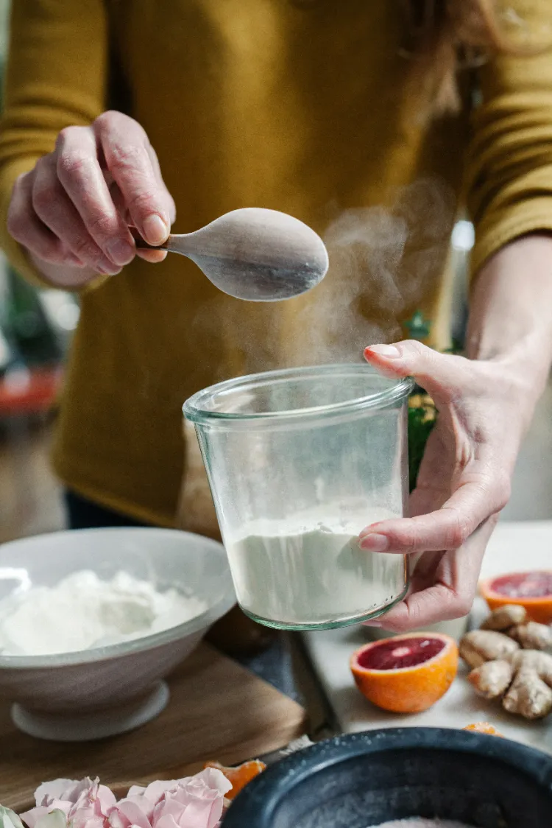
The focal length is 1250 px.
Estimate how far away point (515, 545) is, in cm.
89.2
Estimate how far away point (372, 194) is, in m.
0.90
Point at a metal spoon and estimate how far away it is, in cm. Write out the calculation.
Pixel: (254, 253)
Edges: (137, 240), (327, 263)
Size in the image = √((327 − 137)² + (263 − 240)²) = 191 px
True size ≈ 9.2 cm
Depth = focal length × true size / size in the image = 1250 × 9.2 / 191 = 60.2 cm
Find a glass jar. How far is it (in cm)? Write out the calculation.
Pixel: (307, 488)
Edges: (294, 369), (322, 627)
Size in the image = √((322 − 294)² + (627 − 369)²) = 260 px
True size ≈ 12.0 cm
Depth = focal length × true size / size in the image = 1250 × 12.0 / 260 = 57.7 cm
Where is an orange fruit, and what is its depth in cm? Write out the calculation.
Pixel: (405, 671)
Edges: (355, 680), (458, 661)
Size in the image = √((458 − 355)² + (680 − 661)²) = 105 px
True size ≈ 5.7 cm
Depth = focal length × true size / size in the image = 1250 × 5.7 / 105 = 67.9 cm
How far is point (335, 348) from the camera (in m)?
0.72
